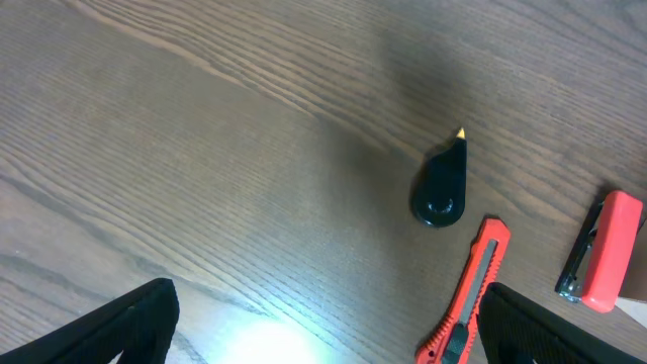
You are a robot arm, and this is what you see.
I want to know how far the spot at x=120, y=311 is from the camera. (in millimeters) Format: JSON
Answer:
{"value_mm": 73}
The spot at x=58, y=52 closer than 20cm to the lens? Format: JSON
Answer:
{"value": false}
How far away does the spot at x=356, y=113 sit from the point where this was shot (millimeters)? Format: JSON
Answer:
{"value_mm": 327}
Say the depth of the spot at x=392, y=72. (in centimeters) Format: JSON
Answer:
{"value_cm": 33}
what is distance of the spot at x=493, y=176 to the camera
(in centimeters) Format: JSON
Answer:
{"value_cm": 31}
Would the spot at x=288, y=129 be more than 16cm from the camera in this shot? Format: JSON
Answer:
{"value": true}
